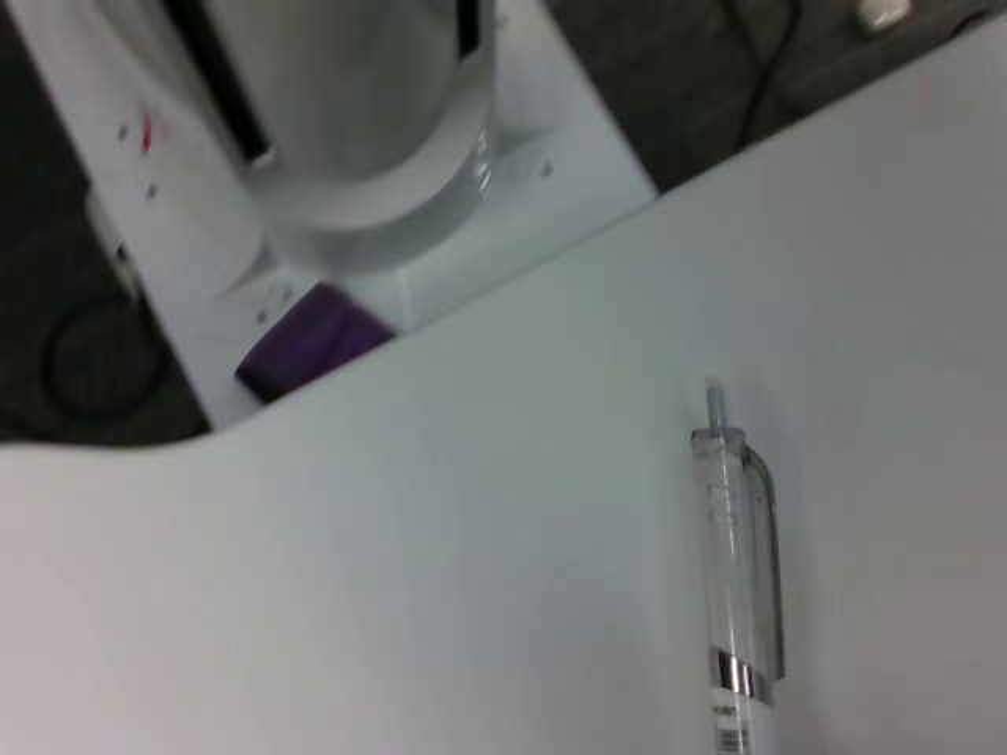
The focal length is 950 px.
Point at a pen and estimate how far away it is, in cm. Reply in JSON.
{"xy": [740, 574], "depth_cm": 19.8}
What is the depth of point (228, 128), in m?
0.552
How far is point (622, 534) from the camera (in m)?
0.212
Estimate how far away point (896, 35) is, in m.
1.121
